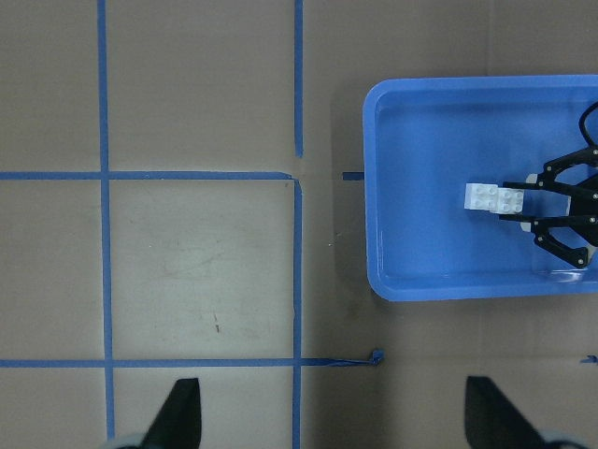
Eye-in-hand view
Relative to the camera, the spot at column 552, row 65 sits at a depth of five hundred forty-two millimetres.
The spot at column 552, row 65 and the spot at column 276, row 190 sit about three hundred eighty-two millimetres from each other.
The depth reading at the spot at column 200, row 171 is five hundred forty-one millimetres.
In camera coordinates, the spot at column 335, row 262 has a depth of five hundred fifty-two millimetres.
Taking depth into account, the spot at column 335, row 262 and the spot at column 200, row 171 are two hundred six millimetres apart.
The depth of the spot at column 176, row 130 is five hundred thirty-seven millimetres.
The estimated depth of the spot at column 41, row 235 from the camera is five hundred forty millimetres.
